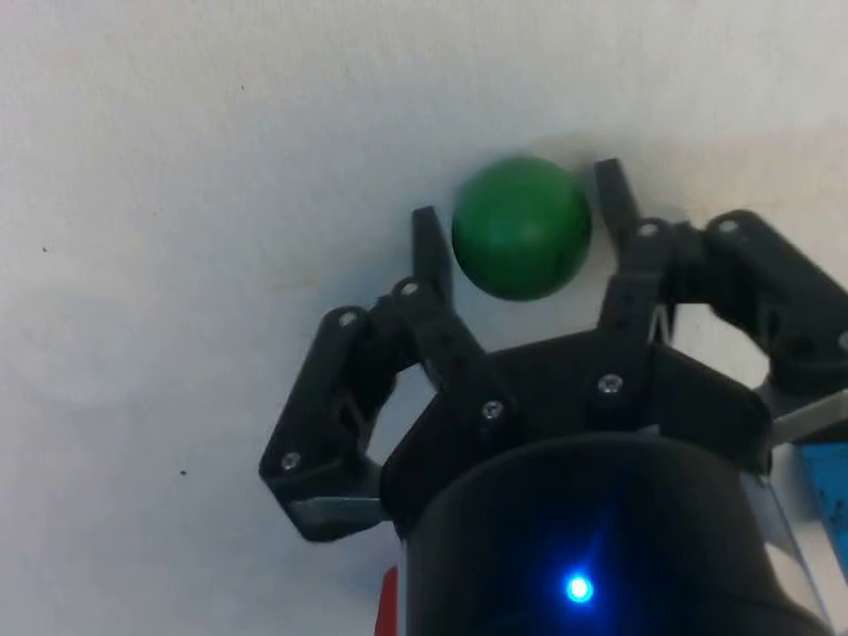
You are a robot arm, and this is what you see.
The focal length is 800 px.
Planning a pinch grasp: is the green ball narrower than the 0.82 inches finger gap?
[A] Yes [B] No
B
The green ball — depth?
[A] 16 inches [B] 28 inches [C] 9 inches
C
